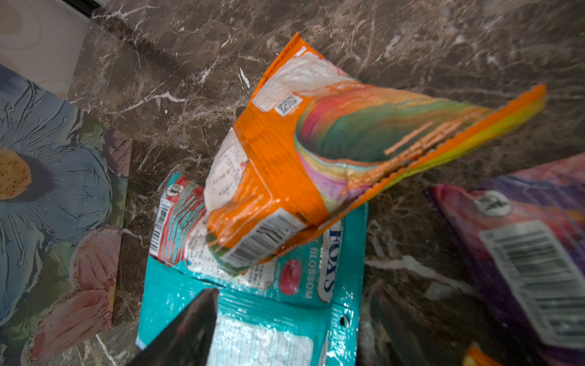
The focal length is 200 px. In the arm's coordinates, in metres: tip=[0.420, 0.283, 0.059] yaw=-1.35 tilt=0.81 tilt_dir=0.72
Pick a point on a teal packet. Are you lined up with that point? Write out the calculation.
Teal packet: at (289, 308)
Where the gripper would land if lowered vertically: (310, 287)
Gap right in the picture ~ -0.012 m
Gap up in the picture ~ -0.011 m
Picture right, in the arm's axes = (cos(yaw), sin(yaw)) = (cos(-1.35), sin(-1.35)) = (0.219, -0.976)
Picture up, in the arm's axes = (-sin(yaw), cos(yaw)) = (0.976, 0.219)
Move = gap right * picture right + gap up * picture up = -0.012 * (0.219, -0.976) + (-0.011) * (0.976, 0.219) = (-0.013, 0.009) m
Target = tip + move = (0.420, 0.283) + (-0.013, 0.009) = (0.407, 0.292) m
Distance to move = sqrt((-0.013)**2 + 0.009**2) = 0.016 m
Lined up (within 0.02 m)? 0.016 < 0.02, so yes
